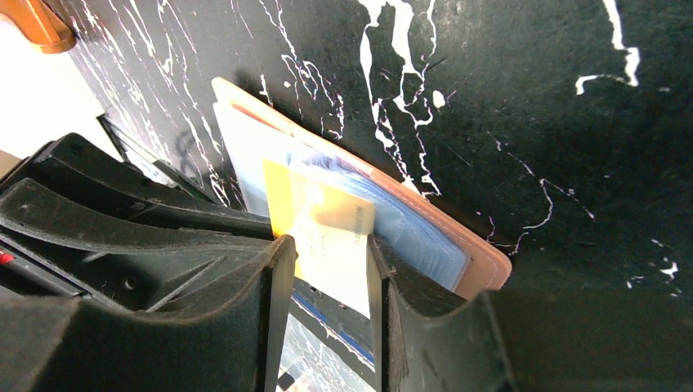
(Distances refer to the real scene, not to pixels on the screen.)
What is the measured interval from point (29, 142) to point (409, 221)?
2.161 feet

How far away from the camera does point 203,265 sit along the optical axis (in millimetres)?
174

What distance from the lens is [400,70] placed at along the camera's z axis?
101mm

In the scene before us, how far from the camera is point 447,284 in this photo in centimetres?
12.8

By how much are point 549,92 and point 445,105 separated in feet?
0.09

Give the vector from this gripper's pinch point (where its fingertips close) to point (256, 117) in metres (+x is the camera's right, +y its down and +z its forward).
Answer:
(-0.034, -0.056, 0.015)

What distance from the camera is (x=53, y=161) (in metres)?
0.16

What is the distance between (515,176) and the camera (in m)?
0.09

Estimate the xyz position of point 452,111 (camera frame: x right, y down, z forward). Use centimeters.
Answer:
(2.9, -2.4, 9.6)

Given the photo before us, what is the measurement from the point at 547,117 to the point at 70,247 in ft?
0.61

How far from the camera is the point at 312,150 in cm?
14.5

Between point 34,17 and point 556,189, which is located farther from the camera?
point 34,17

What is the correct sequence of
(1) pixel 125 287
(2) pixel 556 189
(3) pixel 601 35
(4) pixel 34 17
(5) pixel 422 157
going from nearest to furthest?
(3) pixel 601 35
(2) pixel 556 189
(5) pixel 422 157
(1) pixel 125 287
(4) pixel 34 17

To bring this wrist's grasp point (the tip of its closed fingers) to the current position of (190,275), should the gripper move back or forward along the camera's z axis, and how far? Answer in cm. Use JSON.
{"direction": "forward", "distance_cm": 2.6}

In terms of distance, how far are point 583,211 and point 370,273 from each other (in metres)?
0.07

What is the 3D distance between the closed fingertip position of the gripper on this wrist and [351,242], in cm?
1.2

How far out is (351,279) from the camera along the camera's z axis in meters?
0.18

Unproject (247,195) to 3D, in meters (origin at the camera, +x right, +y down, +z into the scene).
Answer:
(-0.057, -0.002, 0.203)

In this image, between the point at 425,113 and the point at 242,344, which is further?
the point at 425,113

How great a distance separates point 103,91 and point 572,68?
53.6cm

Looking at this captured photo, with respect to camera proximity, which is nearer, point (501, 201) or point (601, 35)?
point (601, 35)

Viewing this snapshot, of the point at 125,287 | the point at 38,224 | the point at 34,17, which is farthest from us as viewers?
the point at 34,17

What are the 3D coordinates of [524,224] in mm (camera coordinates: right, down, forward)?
(50, 7, 99)

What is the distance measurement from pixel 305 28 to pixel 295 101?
0.112 feet

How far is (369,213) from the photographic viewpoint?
0.14 metres

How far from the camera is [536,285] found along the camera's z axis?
10.8 centimetres

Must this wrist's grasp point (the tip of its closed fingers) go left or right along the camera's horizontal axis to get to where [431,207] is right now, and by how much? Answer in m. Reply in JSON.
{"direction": "right", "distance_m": 0.037}
